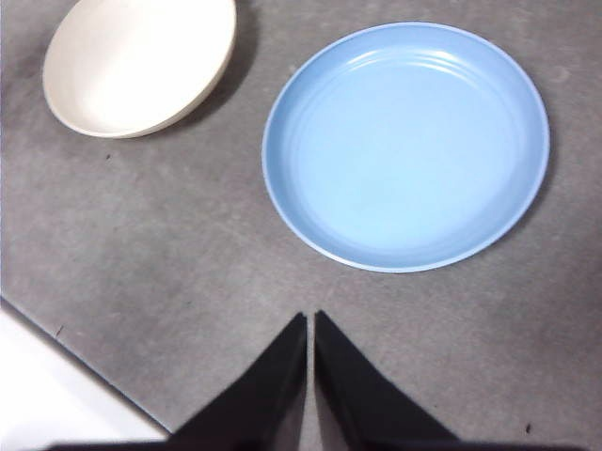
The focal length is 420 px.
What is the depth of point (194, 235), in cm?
34.6
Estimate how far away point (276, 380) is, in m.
0.084
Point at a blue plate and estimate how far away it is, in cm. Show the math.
Position in the image: (406, 147)
Edge pixels: (261, 147), (549, 147)
Size in the image = 549 - 261 = 288 px
Real size ≈ 20.0 cm
Depth = focal length * real size / size in the image = 420 * 20.0 / 288 = 29.2 cm
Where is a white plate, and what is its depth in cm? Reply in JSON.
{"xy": [140, 65], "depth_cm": 41.4}
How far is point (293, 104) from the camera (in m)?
0.344
